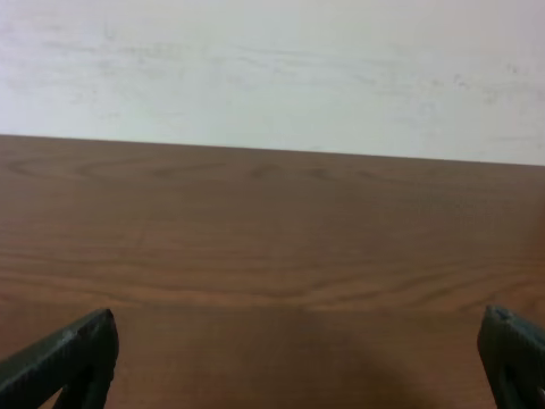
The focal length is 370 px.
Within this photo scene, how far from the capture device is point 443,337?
0.986ft

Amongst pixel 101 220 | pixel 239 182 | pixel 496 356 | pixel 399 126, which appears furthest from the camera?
pixel 399 126

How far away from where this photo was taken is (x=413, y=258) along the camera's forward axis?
388 millimetres

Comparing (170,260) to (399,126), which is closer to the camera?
(170,260)

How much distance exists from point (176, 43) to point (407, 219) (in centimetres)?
39.4

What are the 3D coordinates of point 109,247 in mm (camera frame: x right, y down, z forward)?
(-162, 43, 379)

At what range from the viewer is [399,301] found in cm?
33.4

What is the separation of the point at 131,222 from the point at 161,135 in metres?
0.21

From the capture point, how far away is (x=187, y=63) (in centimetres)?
53.3

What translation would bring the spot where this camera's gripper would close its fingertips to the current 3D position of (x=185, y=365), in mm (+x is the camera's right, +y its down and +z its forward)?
(-68, 82, 176)

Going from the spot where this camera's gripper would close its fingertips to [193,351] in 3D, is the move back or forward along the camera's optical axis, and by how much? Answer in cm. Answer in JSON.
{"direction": "forward", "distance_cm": 18.6}

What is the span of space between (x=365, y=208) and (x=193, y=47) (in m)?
0.33

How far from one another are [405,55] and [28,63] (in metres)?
0.54

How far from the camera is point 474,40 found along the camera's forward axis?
0.51 m

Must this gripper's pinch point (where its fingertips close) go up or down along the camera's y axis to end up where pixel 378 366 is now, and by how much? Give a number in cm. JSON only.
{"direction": "down", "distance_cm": 8.9}

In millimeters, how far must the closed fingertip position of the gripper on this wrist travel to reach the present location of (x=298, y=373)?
196

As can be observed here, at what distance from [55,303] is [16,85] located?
0.40 metres

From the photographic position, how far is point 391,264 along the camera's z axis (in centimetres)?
37.8

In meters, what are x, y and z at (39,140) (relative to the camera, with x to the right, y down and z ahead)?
(-0.355, -0.098, 0.581)

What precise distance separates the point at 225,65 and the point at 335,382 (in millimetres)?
440

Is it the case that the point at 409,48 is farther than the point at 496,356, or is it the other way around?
the point at 409,48

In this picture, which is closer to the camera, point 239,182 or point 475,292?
point 475,292

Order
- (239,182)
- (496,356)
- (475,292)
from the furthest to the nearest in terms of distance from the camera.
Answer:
(239,182), (475,292), (496,356)

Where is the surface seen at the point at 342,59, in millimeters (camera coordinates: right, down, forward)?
(102, -210, 528)

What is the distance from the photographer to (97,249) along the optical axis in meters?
0.37

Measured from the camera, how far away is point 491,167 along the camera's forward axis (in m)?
0.61

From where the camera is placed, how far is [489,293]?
0.35 metres
